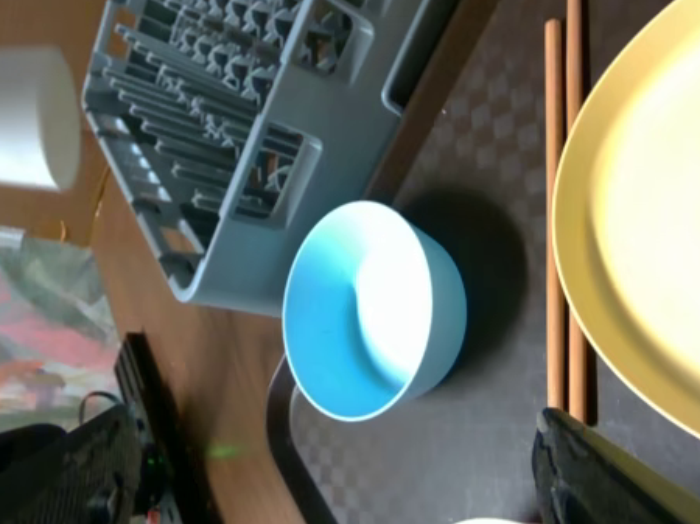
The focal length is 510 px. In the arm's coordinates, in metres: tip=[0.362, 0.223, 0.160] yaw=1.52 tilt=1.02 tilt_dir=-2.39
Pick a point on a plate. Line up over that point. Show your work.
Plate: pixel (693, 204)
Going straight down, the gripper lands at: (650, 412)
Gap right in the picture ≈ 0.025 m
Gap up in the picture ≈ 0.080 m
Picture right, in the arm's axes = (cos(yaw), sin(yaw)) = (cos(1.52), sin(1.52)) = (0.051, 0.999)
Picture up, in the arm's axes = (-sin(yaw), cos(yaw)) = (-0.999, 0.051)
Move = gap right × picture right + gap up × picture up = 0.025 × (0.051, 0.999) + 0.080 × (-0.999, 0.051) = (-0.079, 0.029) m
New position = tip + move = (0.362, 0.223) + (-0.079, 0.029) = (0.283, 0.252) m
Distance to move = √((-0.079)² + 0.029²) = 0.084 m
Lined up already (within 0.02 m)? 0.084 ≥ 0.02, so no
